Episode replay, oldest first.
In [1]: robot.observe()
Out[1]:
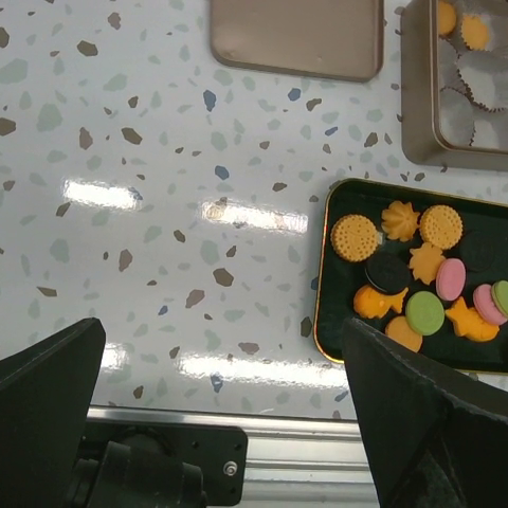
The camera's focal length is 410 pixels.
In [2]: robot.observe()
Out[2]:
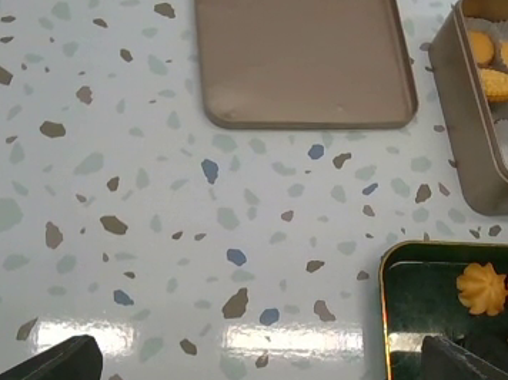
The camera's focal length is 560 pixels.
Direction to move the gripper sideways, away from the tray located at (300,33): left.
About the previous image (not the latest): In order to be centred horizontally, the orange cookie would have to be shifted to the left.
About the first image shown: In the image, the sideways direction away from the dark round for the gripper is left.
